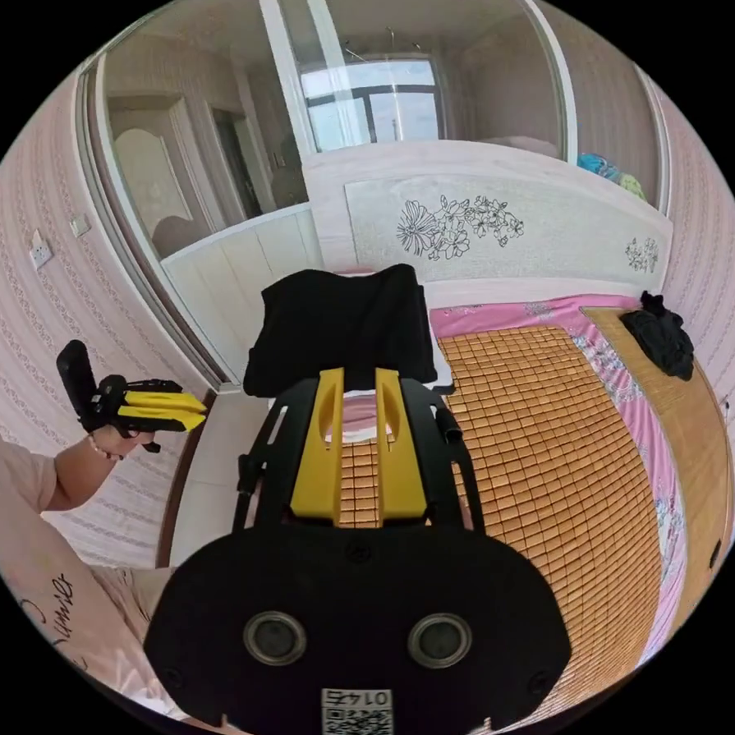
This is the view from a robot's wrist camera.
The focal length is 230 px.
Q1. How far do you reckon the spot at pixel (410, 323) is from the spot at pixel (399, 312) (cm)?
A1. 3 cm

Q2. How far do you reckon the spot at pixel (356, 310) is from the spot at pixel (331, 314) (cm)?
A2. 4 cm

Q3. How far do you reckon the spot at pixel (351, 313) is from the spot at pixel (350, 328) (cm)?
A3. 3 cm

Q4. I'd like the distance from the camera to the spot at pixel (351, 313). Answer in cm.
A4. 39 cm

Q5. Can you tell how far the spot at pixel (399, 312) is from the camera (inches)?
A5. 15 in

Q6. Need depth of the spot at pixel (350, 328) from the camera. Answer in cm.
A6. 39 cm

